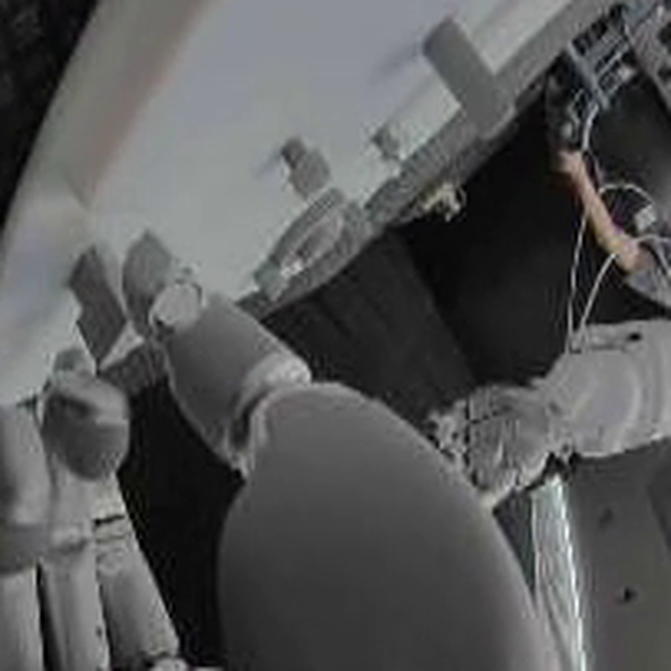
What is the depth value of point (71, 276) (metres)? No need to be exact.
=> Close to 0.11 m.
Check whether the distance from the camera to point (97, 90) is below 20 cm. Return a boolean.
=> true
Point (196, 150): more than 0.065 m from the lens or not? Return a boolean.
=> true
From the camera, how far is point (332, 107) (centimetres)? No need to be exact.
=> 15 cm from the camera.
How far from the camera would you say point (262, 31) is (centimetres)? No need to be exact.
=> Estimated at 8 cm.
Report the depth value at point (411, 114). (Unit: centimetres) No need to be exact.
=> 25 cm, roughly.
